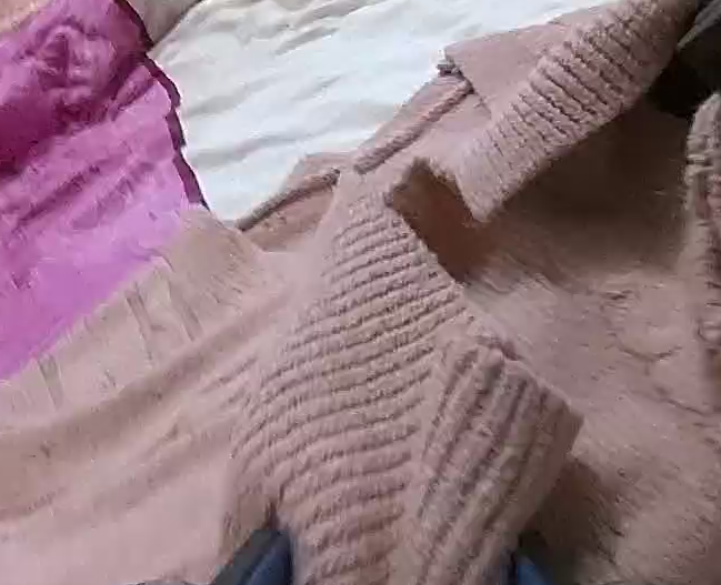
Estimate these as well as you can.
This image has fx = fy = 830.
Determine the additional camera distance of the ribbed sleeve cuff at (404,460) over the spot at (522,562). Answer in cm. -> 2.4
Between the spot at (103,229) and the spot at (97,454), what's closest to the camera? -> spot at (97,454)
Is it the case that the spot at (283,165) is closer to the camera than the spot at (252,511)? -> No.
